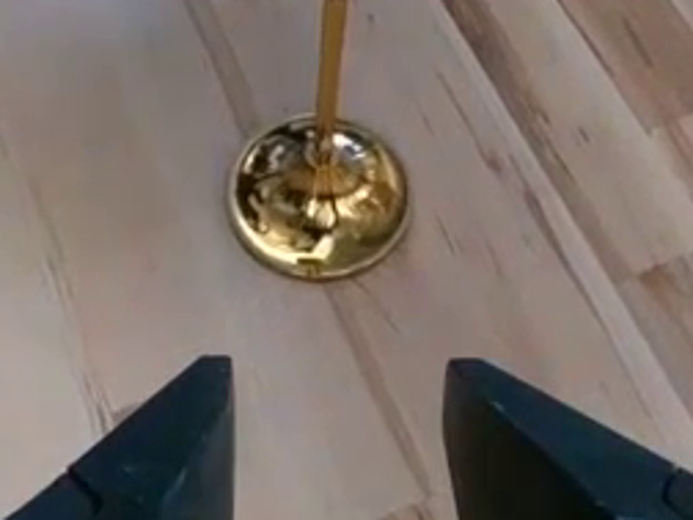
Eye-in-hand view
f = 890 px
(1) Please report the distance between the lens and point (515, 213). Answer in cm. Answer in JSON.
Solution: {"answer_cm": 33.0}
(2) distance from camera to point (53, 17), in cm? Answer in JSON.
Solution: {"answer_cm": 35.2}
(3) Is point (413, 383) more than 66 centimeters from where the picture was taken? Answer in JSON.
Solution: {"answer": false}
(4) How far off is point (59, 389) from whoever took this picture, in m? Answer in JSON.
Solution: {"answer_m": 0.291}
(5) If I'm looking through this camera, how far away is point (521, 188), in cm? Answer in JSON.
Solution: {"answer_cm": 33.4}
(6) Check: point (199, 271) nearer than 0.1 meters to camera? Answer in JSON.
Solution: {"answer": false}
